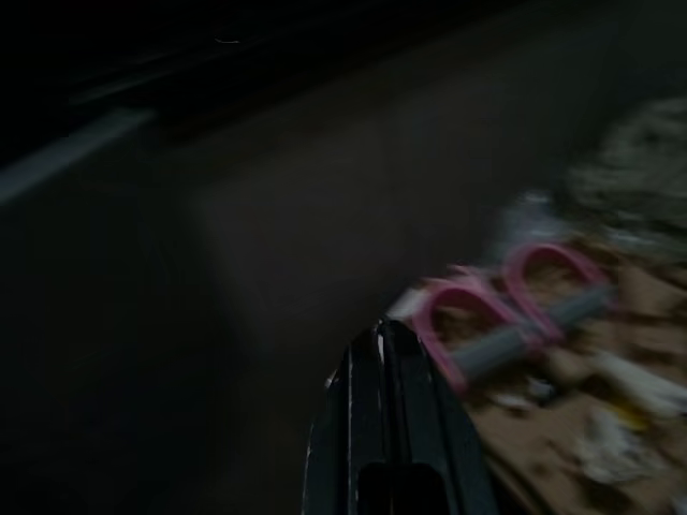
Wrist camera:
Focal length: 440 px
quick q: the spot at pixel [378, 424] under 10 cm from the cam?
yes

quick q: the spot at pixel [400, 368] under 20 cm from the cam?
yes

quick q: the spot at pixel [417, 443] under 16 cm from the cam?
yes

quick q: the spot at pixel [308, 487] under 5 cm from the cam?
no

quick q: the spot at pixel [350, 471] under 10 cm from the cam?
yes

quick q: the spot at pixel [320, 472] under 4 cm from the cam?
no

